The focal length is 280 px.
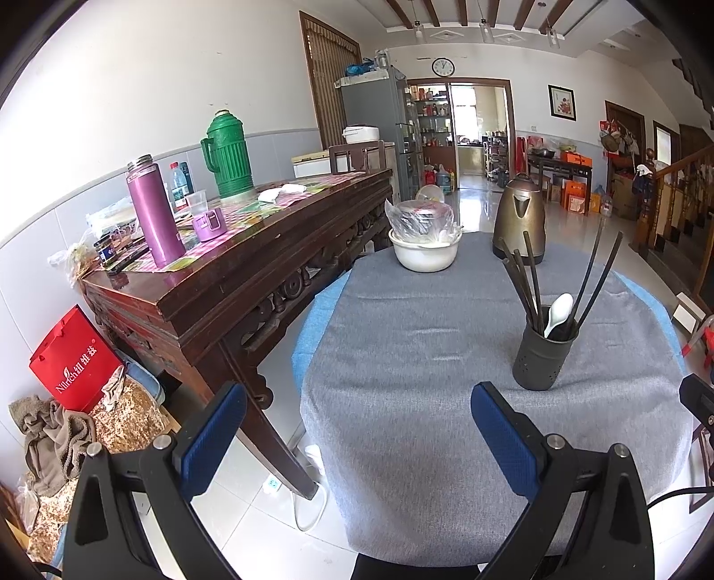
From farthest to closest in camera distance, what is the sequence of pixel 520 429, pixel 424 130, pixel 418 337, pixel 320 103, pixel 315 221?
pixel 424 130
pixel 320 103
pixel 315 221
pixel 418 337
pixel 520 429

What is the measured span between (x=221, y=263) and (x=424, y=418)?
366mm

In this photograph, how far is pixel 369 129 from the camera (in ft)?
6.829

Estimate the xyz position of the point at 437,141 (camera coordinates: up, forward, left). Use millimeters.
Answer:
(2811, 3893, -1361)

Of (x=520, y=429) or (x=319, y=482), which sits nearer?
(x=520, y=429)

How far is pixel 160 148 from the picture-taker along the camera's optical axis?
95.2 centimetres

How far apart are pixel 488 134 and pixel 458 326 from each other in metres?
4.898

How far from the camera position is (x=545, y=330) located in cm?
32.9

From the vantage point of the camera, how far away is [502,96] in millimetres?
3057

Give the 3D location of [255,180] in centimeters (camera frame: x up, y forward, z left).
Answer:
(88.2, 166.8, 70.0)

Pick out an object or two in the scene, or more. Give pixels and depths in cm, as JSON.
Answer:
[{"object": "dark grey utensil holder", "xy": [540, 354], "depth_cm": 29.6}, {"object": "dark wooden sideboard", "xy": [250, 272], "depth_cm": 44.5}, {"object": "brass kettle", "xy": [520, 220], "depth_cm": 58.4}, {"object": "bagged pot", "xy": [425, 221], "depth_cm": 59.0}]

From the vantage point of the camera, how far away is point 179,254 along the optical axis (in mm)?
408

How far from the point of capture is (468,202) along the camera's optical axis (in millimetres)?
3417

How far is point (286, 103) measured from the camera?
176.1 centimetres

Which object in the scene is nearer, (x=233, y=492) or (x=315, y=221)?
(x=315, y=221)

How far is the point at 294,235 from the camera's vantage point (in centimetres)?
54.0

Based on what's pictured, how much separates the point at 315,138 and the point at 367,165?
3.314 feet

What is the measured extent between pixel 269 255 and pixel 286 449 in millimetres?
461
